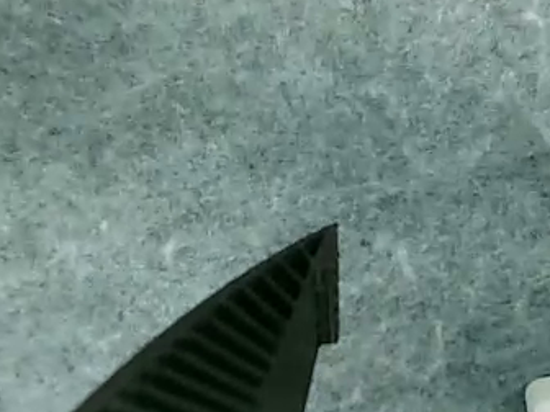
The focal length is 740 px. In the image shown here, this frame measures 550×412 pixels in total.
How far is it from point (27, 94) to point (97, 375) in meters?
0.069

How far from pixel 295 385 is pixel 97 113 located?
0.083 metres

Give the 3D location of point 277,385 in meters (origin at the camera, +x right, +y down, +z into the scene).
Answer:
(0.001, 0.024, 0.104)

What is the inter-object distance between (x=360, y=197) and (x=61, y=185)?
6.8 cm

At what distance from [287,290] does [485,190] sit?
0.211 ft

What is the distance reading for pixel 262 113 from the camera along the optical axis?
0.162 m

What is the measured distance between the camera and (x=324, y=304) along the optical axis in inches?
4.86

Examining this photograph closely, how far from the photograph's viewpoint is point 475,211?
6.35 inches

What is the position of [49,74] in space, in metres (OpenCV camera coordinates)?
(-0.049, -0.029, 0.167)

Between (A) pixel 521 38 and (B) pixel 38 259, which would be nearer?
(A) pixel 521 38

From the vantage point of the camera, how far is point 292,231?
0.170 m

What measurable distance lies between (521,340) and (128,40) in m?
0.111

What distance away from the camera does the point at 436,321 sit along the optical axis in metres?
0.172

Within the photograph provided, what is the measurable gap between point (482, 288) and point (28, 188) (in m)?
0.105

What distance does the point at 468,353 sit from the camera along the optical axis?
0.570ft

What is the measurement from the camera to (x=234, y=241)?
17.3cm

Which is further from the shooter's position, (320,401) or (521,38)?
(320,401)

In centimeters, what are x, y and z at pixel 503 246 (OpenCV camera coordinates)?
(5.1, 0.9, 16.3)

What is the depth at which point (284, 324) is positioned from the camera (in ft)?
0.356

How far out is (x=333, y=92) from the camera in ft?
0.518
